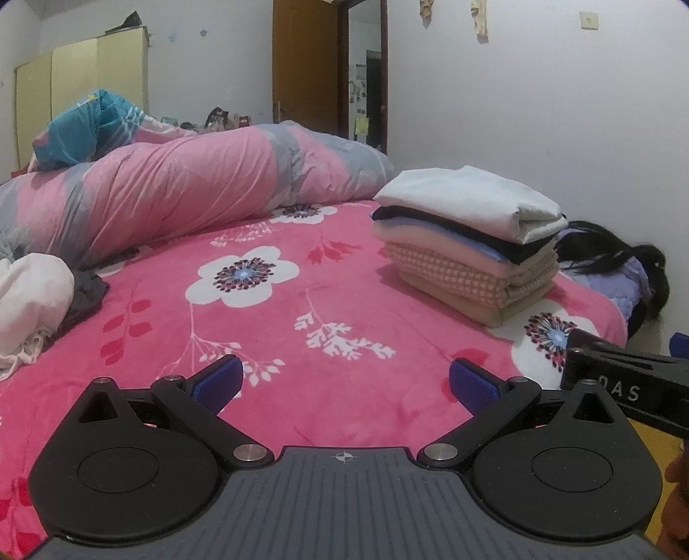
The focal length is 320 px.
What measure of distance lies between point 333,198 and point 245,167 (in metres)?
0.329

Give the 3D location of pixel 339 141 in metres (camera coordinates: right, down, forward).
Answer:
(-0.029, -0.530, 1.107)

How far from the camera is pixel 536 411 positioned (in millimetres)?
79

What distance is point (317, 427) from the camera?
301mm

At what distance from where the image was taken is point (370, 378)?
0.364 m

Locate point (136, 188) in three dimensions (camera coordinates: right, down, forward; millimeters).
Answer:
(-495, -229, 616)

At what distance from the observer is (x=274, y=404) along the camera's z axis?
0.327 metres

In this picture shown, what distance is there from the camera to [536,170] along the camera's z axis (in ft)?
3.717

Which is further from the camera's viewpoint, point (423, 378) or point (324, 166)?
point (324, 166)

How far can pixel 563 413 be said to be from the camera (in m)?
0.066

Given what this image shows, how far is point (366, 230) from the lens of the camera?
829 millimetres

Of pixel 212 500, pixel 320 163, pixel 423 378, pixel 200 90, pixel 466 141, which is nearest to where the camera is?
pixel 212 500

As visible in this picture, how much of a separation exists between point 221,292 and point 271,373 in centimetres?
24.2

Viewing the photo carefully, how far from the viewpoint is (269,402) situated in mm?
330

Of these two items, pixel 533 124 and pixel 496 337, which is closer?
pixel 496 337

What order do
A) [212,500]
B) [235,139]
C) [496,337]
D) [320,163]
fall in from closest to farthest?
[212,500] → [496,337] → [235,139] → [320,163]

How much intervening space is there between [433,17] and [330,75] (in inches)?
42.84

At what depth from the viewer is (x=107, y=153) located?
709 mm

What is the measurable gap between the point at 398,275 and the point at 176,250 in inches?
21.13

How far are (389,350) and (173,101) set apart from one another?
2.430m

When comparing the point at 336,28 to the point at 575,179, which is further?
the point at 336,28

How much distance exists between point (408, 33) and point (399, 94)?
0.406m

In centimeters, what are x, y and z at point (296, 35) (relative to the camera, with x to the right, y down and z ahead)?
(-35.7, -178.4, 177.2)
